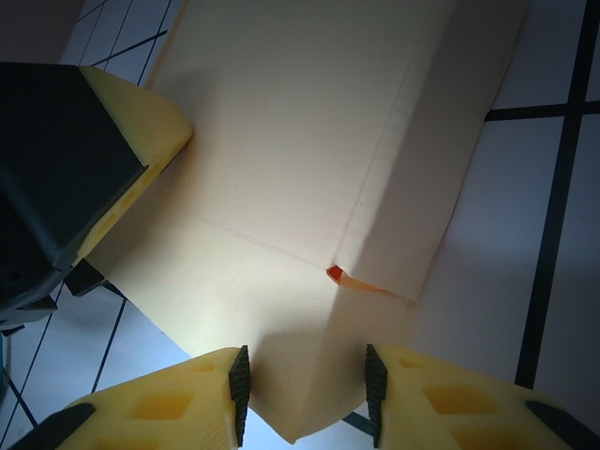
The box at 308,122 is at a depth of 10.2 cm.
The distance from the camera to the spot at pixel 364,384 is 9.9 cm.
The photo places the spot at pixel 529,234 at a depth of 9.8 cm.
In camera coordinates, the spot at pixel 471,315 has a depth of 10.1 cm.
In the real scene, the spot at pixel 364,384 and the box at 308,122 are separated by 7.3 cm, point to point.
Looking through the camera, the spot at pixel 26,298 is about 10.0 cm away.
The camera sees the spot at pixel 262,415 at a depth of 8.9 cm.
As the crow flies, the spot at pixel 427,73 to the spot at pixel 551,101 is 4.5 cm.
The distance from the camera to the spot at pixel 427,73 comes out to 8.7 cm.
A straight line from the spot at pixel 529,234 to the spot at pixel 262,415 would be 8.3 cm long.
